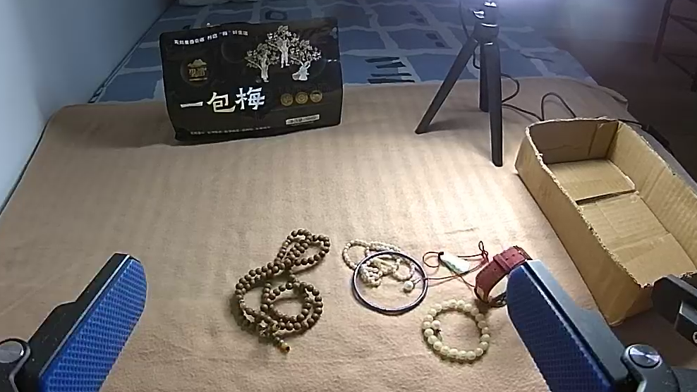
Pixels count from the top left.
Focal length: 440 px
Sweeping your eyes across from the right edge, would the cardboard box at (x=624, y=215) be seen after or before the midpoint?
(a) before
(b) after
a
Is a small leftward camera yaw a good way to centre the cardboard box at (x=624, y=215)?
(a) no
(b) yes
a
